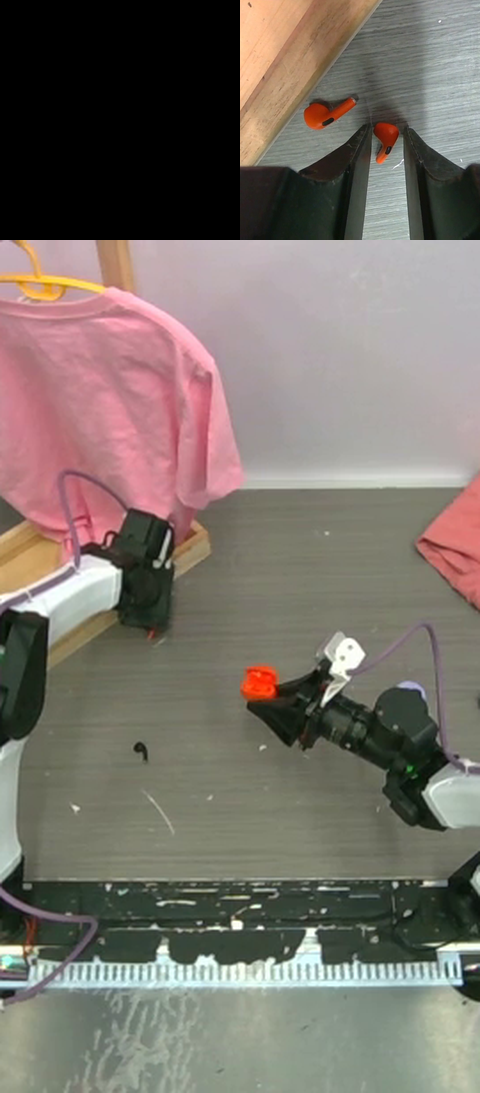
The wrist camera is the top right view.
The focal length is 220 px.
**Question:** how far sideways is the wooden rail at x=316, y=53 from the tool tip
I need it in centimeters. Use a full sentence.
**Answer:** Lining my fingers up with the wooden rail at x=316, y=53 takes a sideways move of 2.3 centimeters left.

